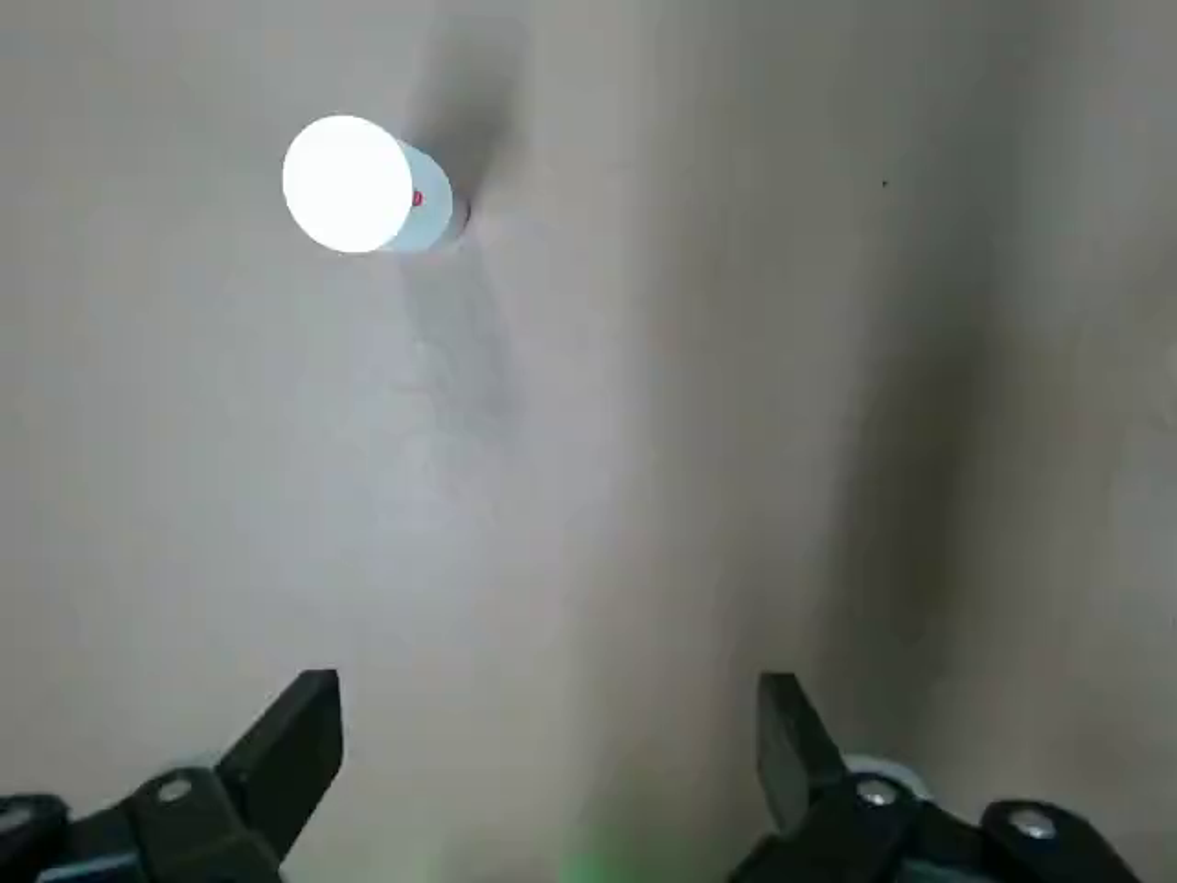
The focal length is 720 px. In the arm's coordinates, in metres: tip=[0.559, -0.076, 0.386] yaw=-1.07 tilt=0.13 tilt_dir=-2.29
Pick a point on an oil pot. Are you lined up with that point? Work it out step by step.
Oil pot: pixel (352, 186)
Where the gripper would land: (565, 391)
Gap right in the picture ≈ -0.094 m
Gap up in the picture ≈ 0.126 m
Picture right, in the arm's axes = (cos(yaw), sin(yaw)) = (cos(-1.07), sin(-1.07)) = (0.480, -0.877)
Picture up, in the arm's axes = (-sin(yaw), cos(yaw)) = (0.877, 0.480)
Move = gap right × picture right + gap up × picture up = -0.094 × (0.480, -0.877) + 0.126 × (0.877, 0.480) = (0.065, 0.143) m
Goal = tip + move = (0.559, -0.076) + (0.065, 0.143) = (0.624, 0.067) m
Distance to move = √(0.065² + 0.143²) = 0.157 m
Lined up (within 0.02 m)? 0.157 ≥ 0.02, so no
